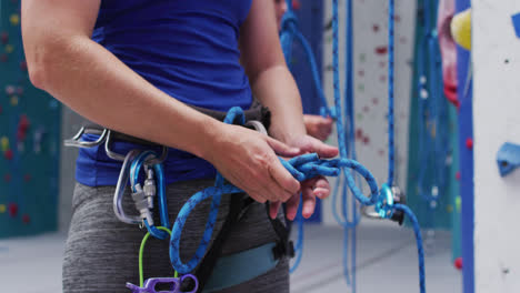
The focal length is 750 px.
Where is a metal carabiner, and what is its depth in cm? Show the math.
Position in the image: (122, 188)
Opposite edges: (123, 222), (128, 152)
Span in the image = √((128 - 123)² + (222 - 152)²) = 70 px
True span ≈ 9.5 cm
Distance = focal length · true span / span in the image = 750 · 9.5 / 70 = 101.8 cm
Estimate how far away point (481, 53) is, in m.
0.937
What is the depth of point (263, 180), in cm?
93.9
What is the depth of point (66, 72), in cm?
92.4
